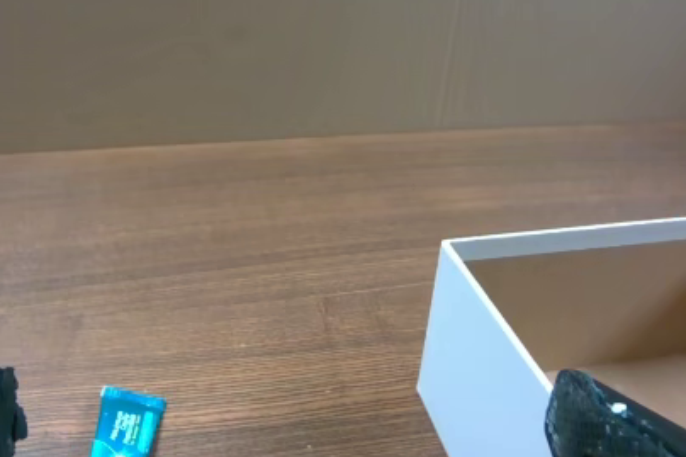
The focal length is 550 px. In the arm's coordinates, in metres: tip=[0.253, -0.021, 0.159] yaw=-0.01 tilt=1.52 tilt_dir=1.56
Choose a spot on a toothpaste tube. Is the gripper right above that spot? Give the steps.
Toothpaste tube: pixel (133, 411)
Going straight down, the gripper lands: below the picture
Gap right in the picture ≈ -0.079 m
Gap up in the picture ≈ 0.132 m
Picture right, in the arm's axes = (cos(yaw), sin(yaw)) = (cos(-0.01), sin(-0.01)) = (1.000, -0.010)
Picture up, in the arm's axes = (-sin(yaw), cos(yaw)) = (0.010, 1.000)
Move = gap right × picture right + gap up × picture up = -0.079 × (1.000, -0.010) + 0.132 × (0.010, 1.000) = (-0.078, 0.133) m
New position = tip + move = (0.253, -0.021) + (-0.078, 0.133) = (0.175, 0.112) m
Distance to move = √((-0.078)² + 0.133²) = 0.154 m
Lined up (within 0.02 m)? 0.154 ≥ 0.02, so no
